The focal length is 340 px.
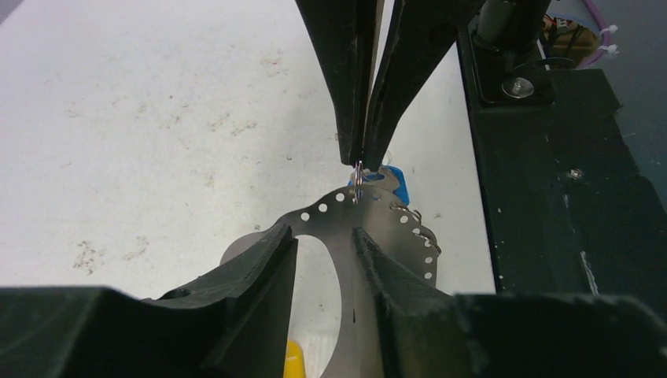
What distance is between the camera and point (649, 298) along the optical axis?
0.778 feet

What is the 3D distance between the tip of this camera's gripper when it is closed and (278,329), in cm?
5.1

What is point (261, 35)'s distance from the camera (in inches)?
17.79

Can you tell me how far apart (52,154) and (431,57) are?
17.51 inches

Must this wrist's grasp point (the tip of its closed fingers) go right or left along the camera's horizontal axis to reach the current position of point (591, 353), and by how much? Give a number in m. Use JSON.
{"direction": "right", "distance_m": 0.028}

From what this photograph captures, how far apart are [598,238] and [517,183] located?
71mm

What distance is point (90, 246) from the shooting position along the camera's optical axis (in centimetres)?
31.2

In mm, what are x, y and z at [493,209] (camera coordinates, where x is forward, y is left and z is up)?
(287, -137, -14)

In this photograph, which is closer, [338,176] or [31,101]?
[338,176]

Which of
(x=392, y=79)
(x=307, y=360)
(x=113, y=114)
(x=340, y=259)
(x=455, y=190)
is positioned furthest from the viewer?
(x=113, y=114)

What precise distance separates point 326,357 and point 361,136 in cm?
17.3

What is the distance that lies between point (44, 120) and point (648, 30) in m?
0.710

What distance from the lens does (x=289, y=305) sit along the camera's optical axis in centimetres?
12.7

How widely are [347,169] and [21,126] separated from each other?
40.7cm

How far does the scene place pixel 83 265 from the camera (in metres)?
0.302

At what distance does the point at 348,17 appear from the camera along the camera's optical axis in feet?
0.311

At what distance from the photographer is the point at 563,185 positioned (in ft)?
0.950

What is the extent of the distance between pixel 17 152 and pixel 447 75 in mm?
498

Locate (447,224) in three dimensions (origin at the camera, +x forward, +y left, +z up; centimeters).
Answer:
(28.5, -9.8, -2.6)

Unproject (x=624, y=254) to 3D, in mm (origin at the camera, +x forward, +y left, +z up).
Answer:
(255, -222, -47)

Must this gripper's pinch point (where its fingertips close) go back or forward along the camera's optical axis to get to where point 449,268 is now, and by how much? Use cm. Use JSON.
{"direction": "forward", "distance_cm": 11.8}

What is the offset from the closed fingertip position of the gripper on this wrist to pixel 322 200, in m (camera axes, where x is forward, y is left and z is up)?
(0.015, -0.001, 0.013)

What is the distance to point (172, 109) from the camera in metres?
0.396

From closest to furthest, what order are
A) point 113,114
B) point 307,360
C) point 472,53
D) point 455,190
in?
1. point 307,360
2. point 455,190
3. point 472,53
4. point 113,114

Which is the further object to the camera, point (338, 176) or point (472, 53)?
point (472, 53)

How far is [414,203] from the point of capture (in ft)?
0.981

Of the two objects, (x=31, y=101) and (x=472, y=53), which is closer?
(x=472, y=53)
